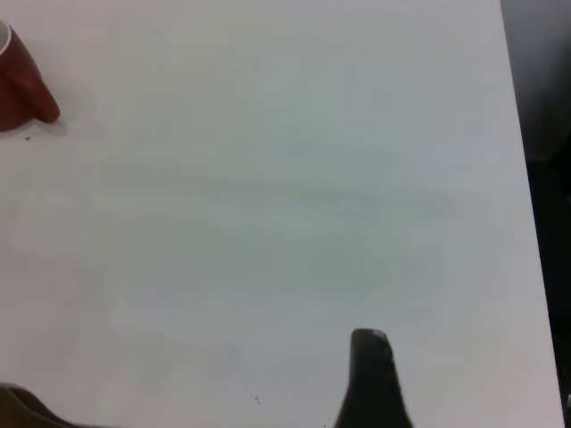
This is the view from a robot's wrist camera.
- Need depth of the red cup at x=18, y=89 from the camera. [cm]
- 52.2cm.
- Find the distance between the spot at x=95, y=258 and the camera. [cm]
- 50.5cm.
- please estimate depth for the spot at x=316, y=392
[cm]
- 45.5cm.
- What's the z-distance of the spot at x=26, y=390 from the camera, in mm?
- 445mm.
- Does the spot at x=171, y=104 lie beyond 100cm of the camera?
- No.
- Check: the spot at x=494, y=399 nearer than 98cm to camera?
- Yes.
